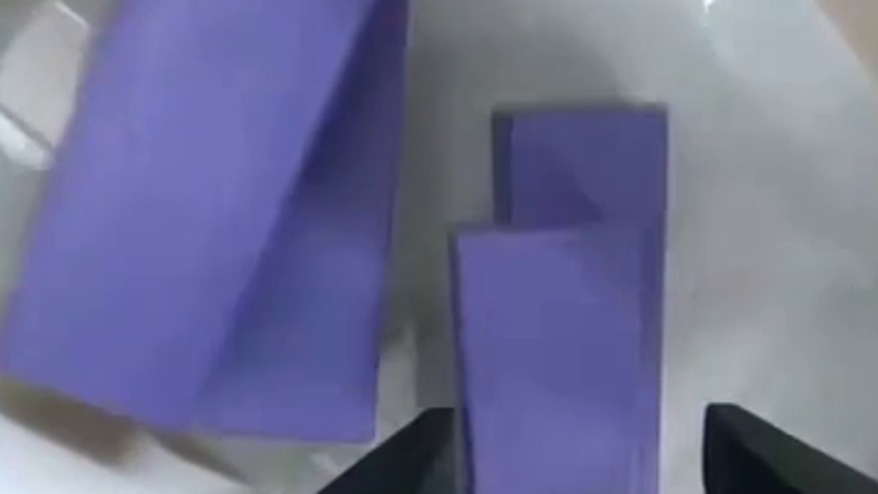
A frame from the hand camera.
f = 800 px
**Question:** If a finger tracing straight across the picture must touch the blue-purple block at pixel (193, 319) before the purple block at pixel (551, 307), does it start from the right or left?
**Answer:** left

**Question:** Assuming the lens faces north, is the blue-purple block at pixel (193, 319) west or east of the purple block at pixel (551, 307)?
**Answer:** west

